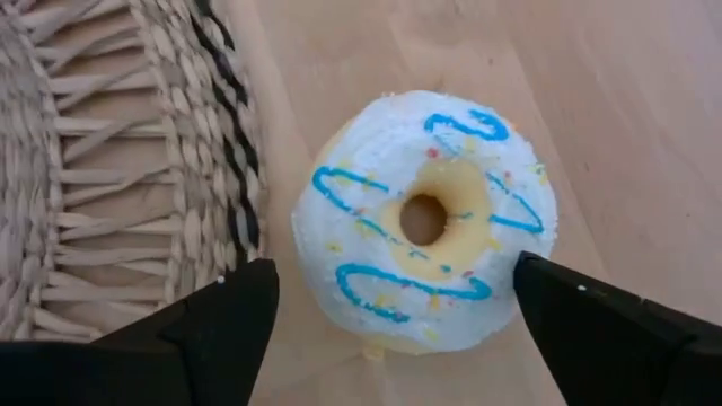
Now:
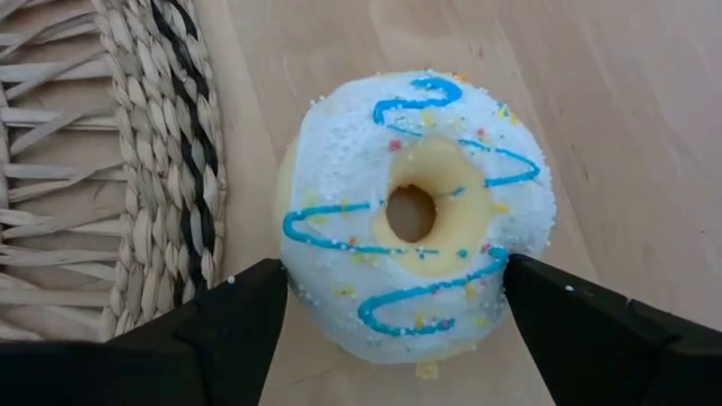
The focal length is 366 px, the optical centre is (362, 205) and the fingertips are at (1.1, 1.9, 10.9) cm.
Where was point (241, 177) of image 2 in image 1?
[280, 177]
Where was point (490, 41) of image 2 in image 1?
[498, 50]
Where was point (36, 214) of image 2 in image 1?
[92, 217]
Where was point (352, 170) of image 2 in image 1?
[389, 157]
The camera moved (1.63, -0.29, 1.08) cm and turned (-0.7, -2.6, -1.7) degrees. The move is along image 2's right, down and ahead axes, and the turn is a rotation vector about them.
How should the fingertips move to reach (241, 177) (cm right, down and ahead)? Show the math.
Same point in image 1: (280, 177)
Lens distortion: small
With the camera's turn undone = (280, 177) rotated by (0.7, 2.6, 1.7) degrees = (298, 171)
Parallax in x = 298 - 241 = 57 px
Pixels from centre = 298 - 362 = -64 px
Depth = (focal length * move right - pixels from centre * move ahead) / parallax = (366 * 1.63 - (-64) * 1.08) / 57 = (596.58 - (-69.12)) / 57 = 665.7 / 57 = 11.7 cm
Right of the camera = (x - centre x) * depth / focal length = (241 - 362) * 11.7 / 366 = -3.9 cm
Down from the camera = (y - centre y) * depth / focal length = (177 - 205) * 11.7 / 366 = -0.9 cm
Offset = (right, down, depth) - fingertips = (-3.9, -0.9, 11.7) - (1.1, 1.9, 10.9) = (-5.0, -2.8, 0.8) cm
Would closing now pinch that exact spot? no
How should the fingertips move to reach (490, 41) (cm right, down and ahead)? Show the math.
Same point in image 1: (498, 50)
Lens distortion: small
With the camera's turn undone = (498, 50) rotated by (0.7, 2.6, 1.7) degrees = (523, 46)
Parallax in x = 523 - 490 = 33 px
Pixels from centre = 523 - 362 = 161 px
Depth = (focal length * move right - pixels from centre * move ahead) / parallax = (366 * 1.63 - 161 * 1.08) / 33 = (596.58 - 173.88) / 33 = 422.7 / 33 = 12.8 cm
Right of the camera = (x - centre x) * depth / focal length = (490 - 362) * 12.8 / 366 = 4.5 cm
Down from the camera = (y - centre y) * depth / focal length = (41 - 205) * 12.8 / 366 = -5.7 cm
Offset = (right, down, depth) - fingertips = (4.5, -5.7, 12.8) - (1.1, 1.9, 10.9) = (3.4, -7.6, 1.9) cm
Would closing now pinch that exact spot? no
